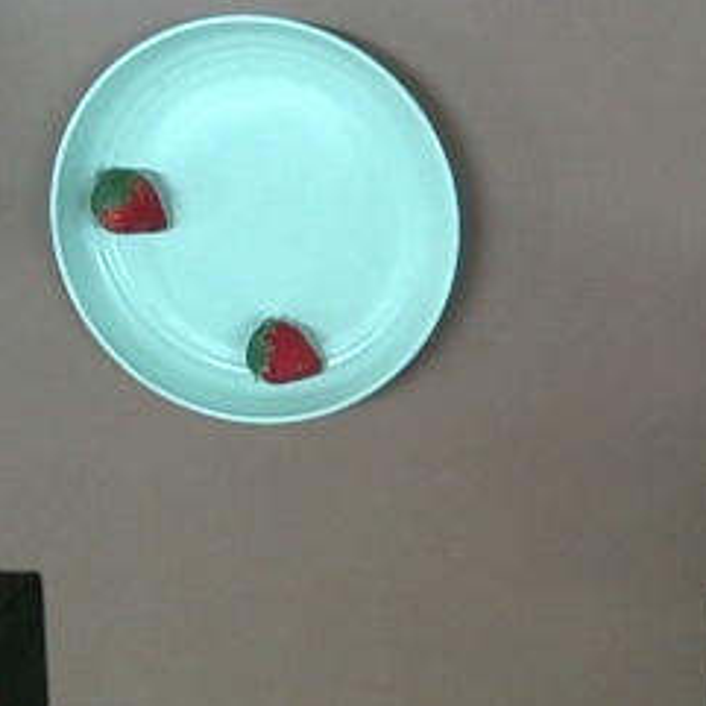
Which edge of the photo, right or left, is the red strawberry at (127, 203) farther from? right
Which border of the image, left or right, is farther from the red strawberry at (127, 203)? right
